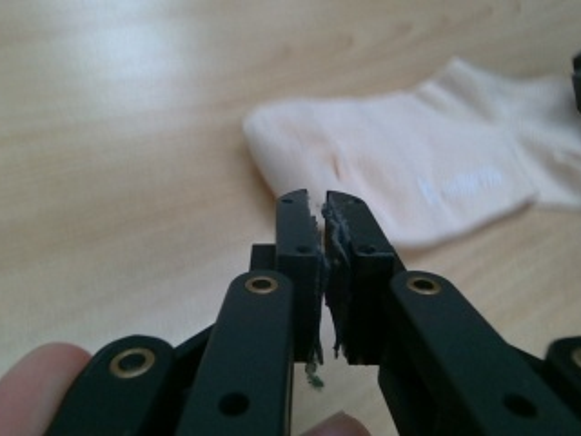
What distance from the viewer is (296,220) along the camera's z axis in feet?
0.307

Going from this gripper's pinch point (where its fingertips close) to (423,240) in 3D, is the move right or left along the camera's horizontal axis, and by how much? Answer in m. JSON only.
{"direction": "right", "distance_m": 0.048}

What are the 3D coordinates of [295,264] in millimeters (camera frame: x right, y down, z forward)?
(1, 9, 80)

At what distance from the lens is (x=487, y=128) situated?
0.695ft

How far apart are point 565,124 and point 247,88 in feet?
0.592

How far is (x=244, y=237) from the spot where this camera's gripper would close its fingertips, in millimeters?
39

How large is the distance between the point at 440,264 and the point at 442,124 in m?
0.085

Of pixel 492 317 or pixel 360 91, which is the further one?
pixel 360 91

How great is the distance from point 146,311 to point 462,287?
0.379 ft

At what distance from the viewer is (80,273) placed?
12.5 cm

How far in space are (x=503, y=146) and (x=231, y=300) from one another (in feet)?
0.625

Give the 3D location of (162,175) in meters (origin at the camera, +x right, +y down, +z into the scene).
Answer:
(-0.050, -0.017, 0.152)

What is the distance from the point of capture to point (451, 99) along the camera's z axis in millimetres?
218

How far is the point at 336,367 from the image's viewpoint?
12.2 centimetres

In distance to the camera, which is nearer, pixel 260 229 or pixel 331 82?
pixel 260 229

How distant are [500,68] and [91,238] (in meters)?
0.251

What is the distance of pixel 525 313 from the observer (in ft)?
0.502

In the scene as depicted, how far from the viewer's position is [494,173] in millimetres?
193

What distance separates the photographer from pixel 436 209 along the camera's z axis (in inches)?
6.75

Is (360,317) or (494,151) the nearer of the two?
(360,317)

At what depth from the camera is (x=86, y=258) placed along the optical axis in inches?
5.03

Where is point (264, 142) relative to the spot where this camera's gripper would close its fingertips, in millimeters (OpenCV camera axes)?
(-17, -38, 47)

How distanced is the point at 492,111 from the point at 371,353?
7.32 inches

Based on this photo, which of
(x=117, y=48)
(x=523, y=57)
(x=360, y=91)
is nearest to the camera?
(x=117, y=48)

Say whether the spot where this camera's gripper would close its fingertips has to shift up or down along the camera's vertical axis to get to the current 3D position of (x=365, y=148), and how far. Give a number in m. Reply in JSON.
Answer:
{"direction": "up", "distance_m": 0.039}

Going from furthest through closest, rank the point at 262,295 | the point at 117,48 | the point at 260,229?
the point at 117,48 → the point at 260,229 → the point at 262,295

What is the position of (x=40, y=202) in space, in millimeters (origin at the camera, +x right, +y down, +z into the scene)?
(-88, -5, 135)
